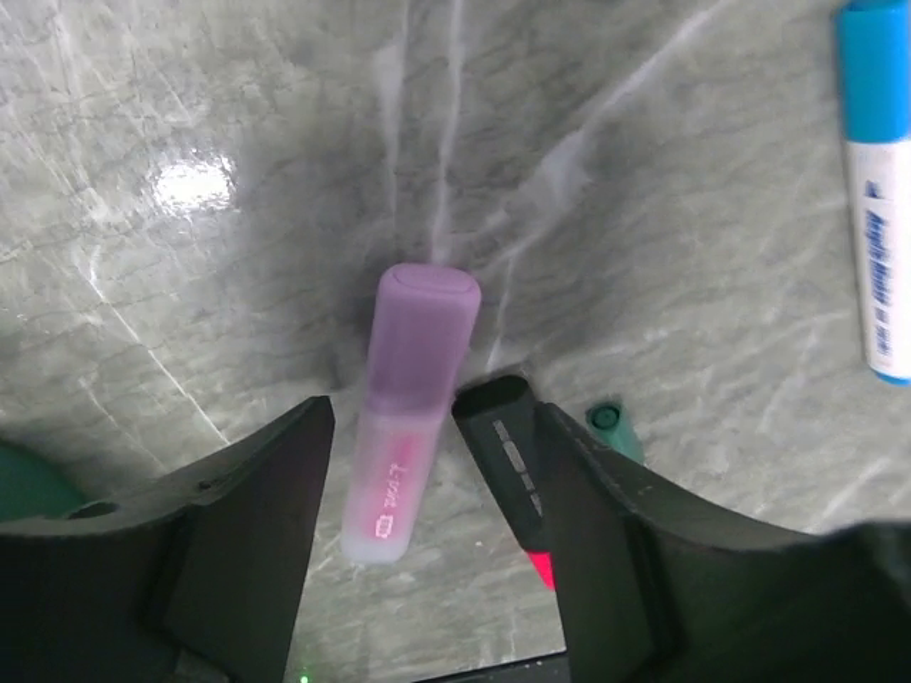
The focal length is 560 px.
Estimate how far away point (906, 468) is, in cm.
22.7
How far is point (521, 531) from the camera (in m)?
0.191
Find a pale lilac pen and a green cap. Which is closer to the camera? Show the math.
Pale lilac pen: at (429, 305), depth ≈ 12.6 cm
Green cap: at (608, 423), depth ≈ 17.6 cm
Compare the depths: 12.6 < 17.6
Closer: pale lilac pen
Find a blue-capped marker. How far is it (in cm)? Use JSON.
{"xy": [874, 53], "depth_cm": 11.3}
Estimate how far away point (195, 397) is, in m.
0.155
